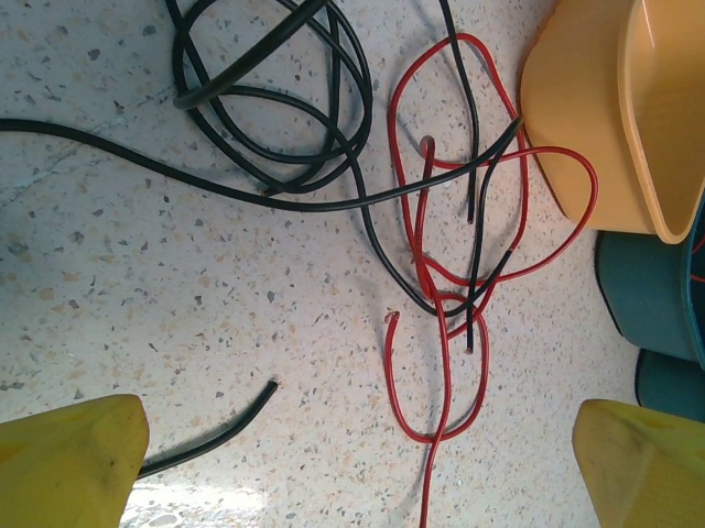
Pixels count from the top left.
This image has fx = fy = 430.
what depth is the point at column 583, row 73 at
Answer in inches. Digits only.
8.7
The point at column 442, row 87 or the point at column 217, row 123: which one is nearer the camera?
point at column 217, row 123
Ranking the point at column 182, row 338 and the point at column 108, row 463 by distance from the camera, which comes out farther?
point at column 182, row 338
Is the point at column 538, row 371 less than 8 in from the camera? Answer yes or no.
No
